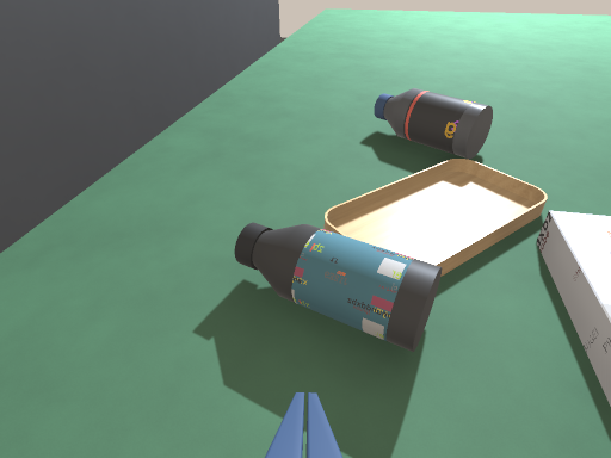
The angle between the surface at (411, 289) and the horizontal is 29°.
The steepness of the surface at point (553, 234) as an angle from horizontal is 90°.
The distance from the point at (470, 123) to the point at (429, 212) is 5 inches.
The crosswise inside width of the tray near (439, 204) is 4 inches.
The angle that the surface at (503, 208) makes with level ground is 0°.
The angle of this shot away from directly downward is 54°.
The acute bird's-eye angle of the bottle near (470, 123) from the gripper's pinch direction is 42°.
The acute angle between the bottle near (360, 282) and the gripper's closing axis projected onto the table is 28°.
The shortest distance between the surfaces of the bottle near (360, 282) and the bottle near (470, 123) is 9 inches.
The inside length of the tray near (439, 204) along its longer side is 7 inches.
